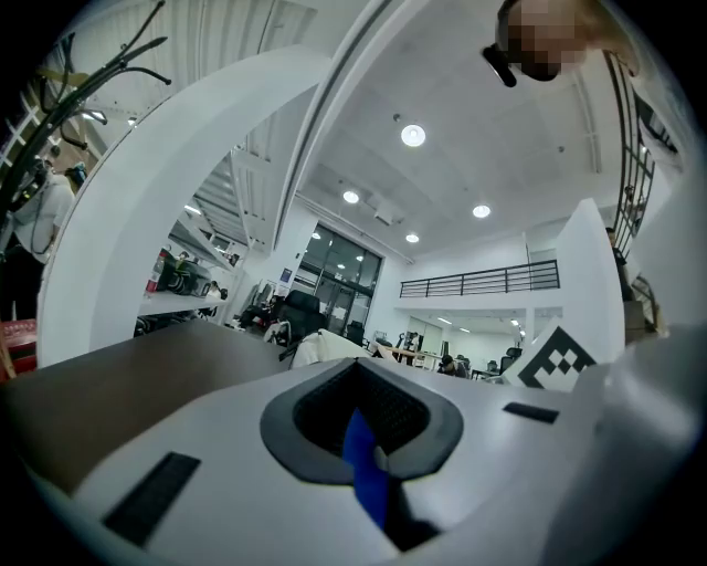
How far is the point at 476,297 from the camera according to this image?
172.91 inches

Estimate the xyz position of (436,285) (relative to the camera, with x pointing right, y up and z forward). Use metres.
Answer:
(3.090, -0.310, 5.825)

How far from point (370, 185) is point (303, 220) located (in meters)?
2.742

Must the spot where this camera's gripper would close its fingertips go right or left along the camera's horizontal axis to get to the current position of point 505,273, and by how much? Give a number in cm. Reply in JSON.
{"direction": "right", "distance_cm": 443.1}

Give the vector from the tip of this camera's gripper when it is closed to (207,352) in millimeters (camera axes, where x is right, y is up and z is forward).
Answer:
(-476, -184, 287)

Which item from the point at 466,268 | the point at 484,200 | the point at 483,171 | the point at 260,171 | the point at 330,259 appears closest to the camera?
the point at 260,171

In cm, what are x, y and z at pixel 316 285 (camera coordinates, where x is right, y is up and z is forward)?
(-139.9, -30.5, 601.5)

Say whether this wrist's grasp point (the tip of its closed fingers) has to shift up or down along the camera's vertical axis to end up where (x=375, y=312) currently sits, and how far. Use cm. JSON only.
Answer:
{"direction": "down", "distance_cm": 134.8}

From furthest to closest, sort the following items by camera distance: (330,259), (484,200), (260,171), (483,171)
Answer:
(330,259) → (484,200) → (483,171) → (260,171)

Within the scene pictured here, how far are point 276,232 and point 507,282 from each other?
6.542 metres

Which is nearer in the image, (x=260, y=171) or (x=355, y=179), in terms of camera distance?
(x=260, y=171)

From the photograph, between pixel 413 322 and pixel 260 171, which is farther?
pixel 413 322

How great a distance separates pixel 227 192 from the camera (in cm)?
92.8

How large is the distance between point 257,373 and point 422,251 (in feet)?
25.772

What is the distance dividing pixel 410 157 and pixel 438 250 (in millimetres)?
3947

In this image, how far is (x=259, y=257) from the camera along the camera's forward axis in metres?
5.000

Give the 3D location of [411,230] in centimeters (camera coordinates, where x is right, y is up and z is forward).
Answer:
(235.5, 194.3, 649.7)

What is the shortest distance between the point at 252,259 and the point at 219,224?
378.5 centimetres

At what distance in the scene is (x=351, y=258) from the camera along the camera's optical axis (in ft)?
22.528

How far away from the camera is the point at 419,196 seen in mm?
5064

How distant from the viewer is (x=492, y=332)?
5229mm

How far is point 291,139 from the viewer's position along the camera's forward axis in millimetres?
1282

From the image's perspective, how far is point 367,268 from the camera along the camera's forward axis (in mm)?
7117

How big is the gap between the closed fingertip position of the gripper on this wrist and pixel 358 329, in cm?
437.5

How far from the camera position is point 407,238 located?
6.343m

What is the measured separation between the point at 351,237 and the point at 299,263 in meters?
2.349
